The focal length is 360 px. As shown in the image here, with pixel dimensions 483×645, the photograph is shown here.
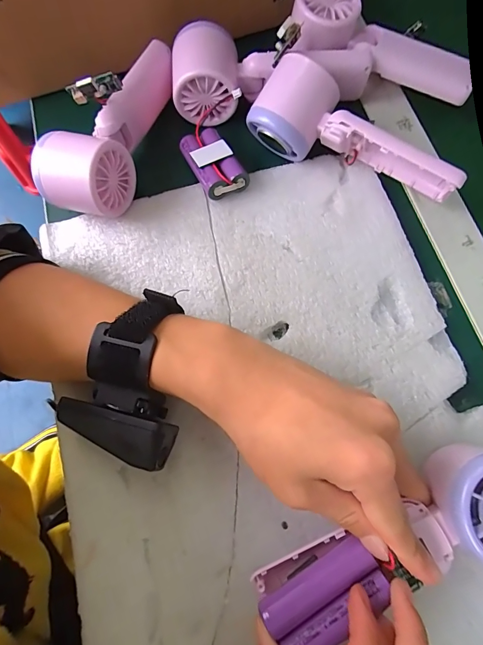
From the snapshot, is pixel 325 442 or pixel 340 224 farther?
pixel 340 224

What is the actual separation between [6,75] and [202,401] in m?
0.348

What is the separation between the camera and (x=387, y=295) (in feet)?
0.868

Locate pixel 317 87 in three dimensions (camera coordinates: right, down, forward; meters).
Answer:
(0.057, -0.177, 0.269)

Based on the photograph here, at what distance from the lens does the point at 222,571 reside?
0.216 meters

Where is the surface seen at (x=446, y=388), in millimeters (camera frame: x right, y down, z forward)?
(139, 45, 241)

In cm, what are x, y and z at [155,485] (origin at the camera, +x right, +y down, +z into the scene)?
(-5.6, 10.6, 23.2)

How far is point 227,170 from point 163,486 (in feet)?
0.795

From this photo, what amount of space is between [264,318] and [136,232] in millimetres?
124

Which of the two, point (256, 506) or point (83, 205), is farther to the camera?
point (83, 205)

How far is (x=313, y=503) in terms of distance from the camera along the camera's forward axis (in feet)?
0.581

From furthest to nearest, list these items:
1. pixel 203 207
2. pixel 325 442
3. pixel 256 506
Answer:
pixel 203 207, pixel 256 506, pixel 325 442

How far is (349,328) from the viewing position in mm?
259

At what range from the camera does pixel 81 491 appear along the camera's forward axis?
0.748ft

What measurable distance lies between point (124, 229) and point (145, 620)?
264 millimetres

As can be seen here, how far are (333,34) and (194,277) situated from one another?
23.5 centimetres

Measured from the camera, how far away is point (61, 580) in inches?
12.42

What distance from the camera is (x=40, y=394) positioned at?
1020mm

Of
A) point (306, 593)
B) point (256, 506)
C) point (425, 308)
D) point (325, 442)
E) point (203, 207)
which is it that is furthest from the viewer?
point (203, 207)

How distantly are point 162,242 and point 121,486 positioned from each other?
17.8 cm

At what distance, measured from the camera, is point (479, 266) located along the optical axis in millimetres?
279

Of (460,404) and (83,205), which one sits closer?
(460,404)

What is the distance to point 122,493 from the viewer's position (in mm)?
231
